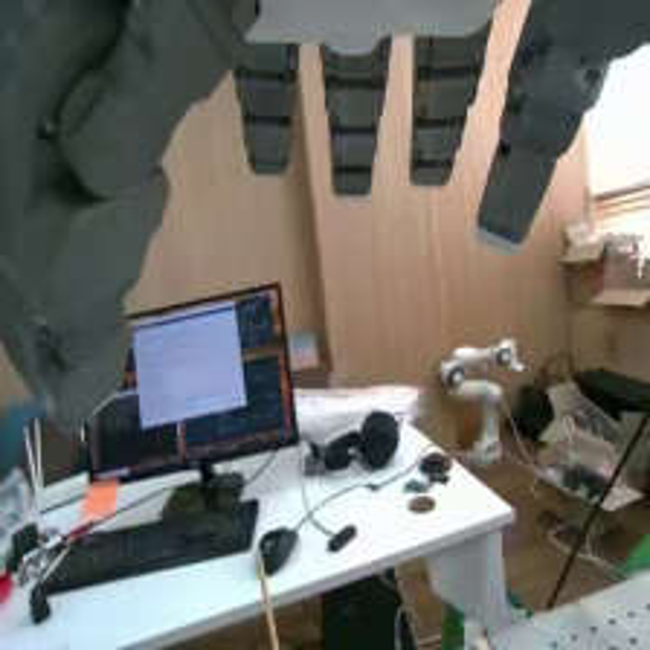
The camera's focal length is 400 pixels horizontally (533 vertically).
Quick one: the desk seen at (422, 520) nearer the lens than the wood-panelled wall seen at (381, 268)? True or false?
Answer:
True
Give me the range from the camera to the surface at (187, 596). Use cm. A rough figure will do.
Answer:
Somewhere near 72 centimeters.
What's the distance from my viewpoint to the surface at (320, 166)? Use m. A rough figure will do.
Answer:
Roughly 2.60 meters from the viewpoint.
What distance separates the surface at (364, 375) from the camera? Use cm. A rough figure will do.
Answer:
Close to 268 centimeters.
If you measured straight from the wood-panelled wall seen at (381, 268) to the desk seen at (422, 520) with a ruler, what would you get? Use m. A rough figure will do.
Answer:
Close to 1.99 meters.
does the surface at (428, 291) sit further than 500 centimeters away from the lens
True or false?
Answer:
False
